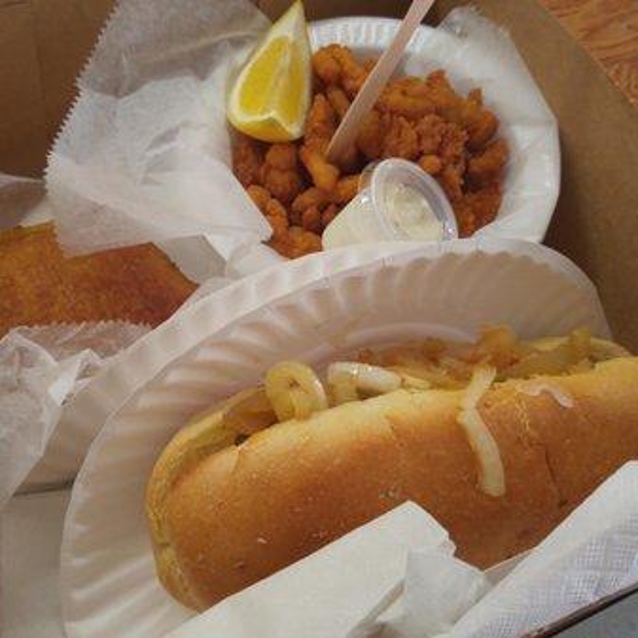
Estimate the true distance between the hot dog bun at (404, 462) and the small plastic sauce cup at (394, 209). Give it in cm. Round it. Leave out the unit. 12
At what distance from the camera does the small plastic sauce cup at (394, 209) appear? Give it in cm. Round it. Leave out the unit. 56
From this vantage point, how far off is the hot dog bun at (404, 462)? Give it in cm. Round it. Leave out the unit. 47
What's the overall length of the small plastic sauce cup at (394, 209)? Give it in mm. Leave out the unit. 43
